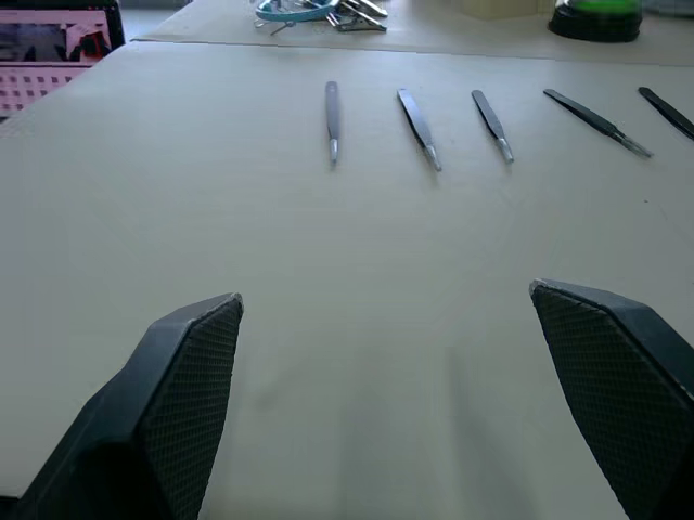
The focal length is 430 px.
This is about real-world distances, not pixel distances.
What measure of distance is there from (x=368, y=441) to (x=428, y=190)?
0.141m

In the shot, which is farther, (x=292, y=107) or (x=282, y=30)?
(x=282, y=30)

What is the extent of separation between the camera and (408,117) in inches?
11.39

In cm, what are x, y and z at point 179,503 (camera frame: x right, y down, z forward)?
(-2.5, 3.7, 6.4)

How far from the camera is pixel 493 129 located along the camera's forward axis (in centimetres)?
27.6

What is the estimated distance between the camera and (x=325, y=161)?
0.815 ft

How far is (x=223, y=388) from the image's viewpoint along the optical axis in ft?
0.287

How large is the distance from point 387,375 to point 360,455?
29 mm

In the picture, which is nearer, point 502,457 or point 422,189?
point 502,457

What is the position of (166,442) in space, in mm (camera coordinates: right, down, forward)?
(-26, 27, 61)

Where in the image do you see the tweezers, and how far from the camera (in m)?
(420, 129), 0.274 m

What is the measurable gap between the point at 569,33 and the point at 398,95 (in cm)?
24.8

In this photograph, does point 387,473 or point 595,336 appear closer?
point 595,336

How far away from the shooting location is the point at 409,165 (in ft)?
0.809

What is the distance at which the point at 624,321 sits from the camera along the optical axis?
2.79 inches

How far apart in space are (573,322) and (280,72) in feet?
1.092

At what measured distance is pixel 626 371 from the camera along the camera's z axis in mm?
68

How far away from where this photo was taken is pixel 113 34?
593 mm
